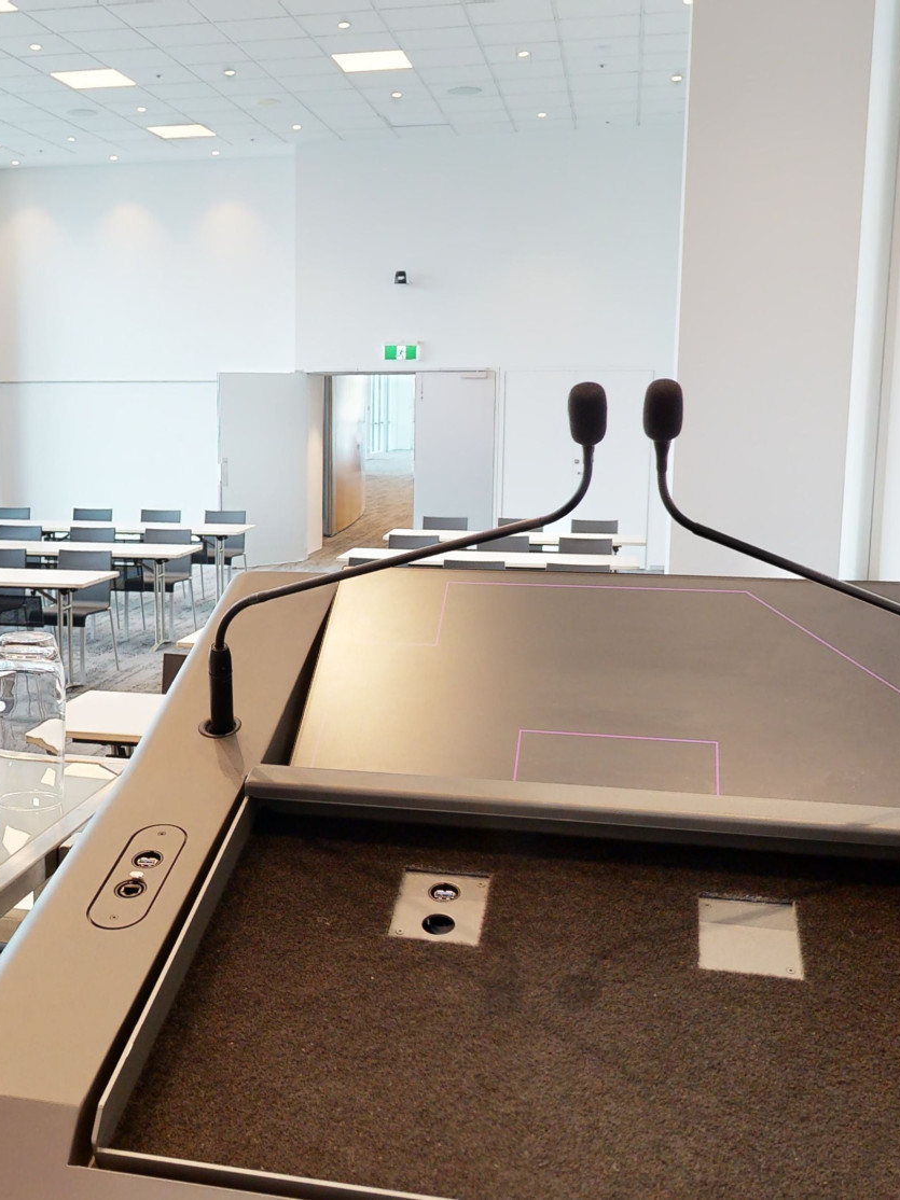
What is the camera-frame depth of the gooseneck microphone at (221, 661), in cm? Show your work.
Opposite edges: (210, 685), (607, 424)
Actual size across the view ≈ 37.6 cm
Apparent size = √((607 - 210)² + (685 - 424)²) = 475 px
Focal length ≈ 1270 px
Depth = focal length × actual size / apparent size = 1270 × 37.6 / 475 = 100.5 cm
